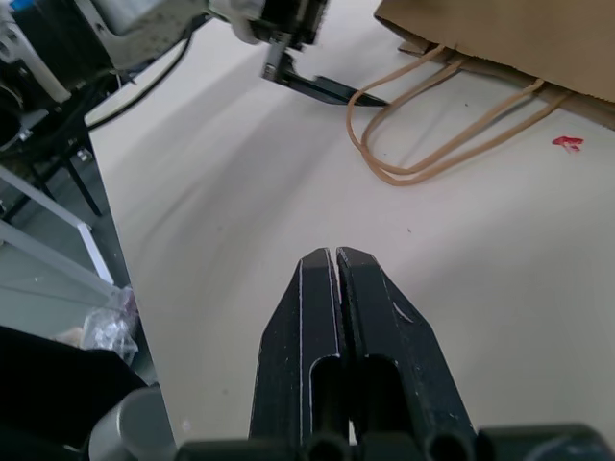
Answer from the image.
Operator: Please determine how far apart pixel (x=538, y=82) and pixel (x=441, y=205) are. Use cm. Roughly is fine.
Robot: Roughly 9 centimeters
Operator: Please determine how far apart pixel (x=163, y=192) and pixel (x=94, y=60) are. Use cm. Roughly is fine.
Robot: Roughly 13 centimeters
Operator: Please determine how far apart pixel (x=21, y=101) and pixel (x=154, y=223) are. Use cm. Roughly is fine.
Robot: Roughly 12 centimeters
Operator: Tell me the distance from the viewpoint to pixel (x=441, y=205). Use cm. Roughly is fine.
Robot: Roughly 20 centimeters
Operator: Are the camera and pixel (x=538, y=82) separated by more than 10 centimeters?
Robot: Yes
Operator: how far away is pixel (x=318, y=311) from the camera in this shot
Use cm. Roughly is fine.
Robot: Roughly 7 centimeters
